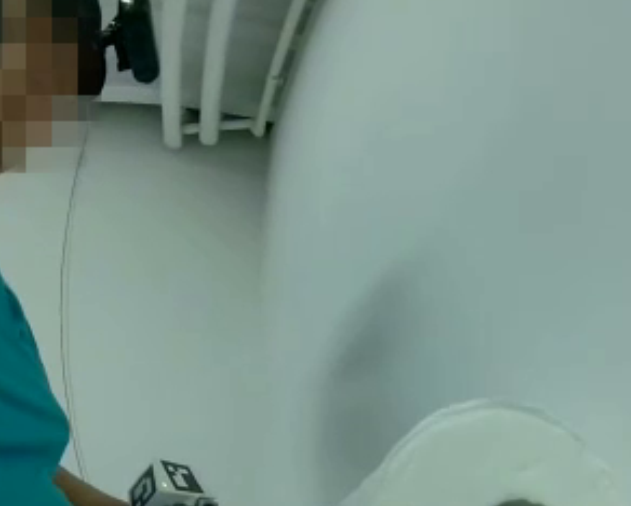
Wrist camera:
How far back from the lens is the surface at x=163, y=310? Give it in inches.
The depth is 51.7in.

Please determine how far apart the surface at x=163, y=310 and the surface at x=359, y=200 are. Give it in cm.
Somewhere around 113.4cm.

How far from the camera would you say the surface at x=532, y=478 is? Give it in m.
It's about 0.067m away.

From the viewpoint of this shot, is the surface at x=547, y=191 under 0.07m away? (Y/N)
N

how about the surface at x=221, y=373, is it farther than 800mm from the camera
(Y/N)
Y

